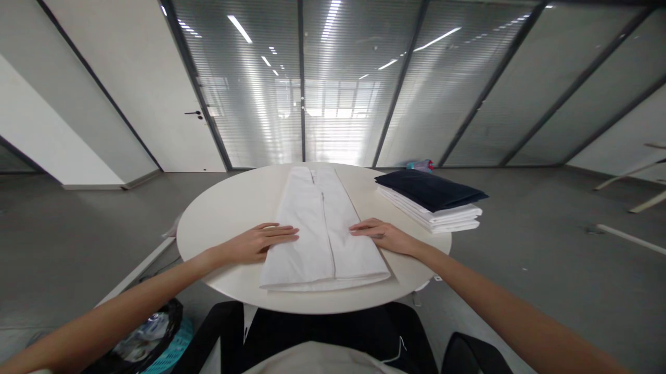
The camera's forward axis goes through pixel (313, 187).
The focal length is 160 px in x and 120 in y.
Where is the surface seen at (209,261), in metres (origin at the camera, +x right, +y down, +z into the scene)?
(-0.196, 0.184, 0.310)

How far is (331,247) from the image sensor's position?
0.357 m

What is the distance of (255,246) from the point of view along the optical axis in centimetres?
33.2

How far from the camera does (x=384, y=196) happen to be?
22.20 inches

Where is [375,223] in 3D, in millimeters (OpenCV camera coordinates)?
(149, 116, 395)

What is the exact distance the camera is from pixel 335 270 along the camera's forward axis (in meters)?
0.303

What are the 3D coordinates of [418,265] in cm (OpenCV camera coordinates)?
(20.4, 20.1, 32.0)

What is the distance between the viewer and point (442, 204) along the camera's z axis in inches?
15.41

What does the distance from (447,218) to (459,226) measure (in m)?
0.047

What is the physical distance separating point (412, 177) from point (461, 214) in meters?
0.175

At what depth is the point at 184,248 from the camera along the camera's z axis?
384 millimetres

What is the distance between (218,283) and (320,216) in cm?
27.5

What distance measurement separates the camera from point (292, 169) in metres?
0.771

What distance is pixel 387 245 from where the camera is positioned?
34.6 cm

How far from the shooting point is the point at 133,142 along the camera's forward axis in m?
2.115
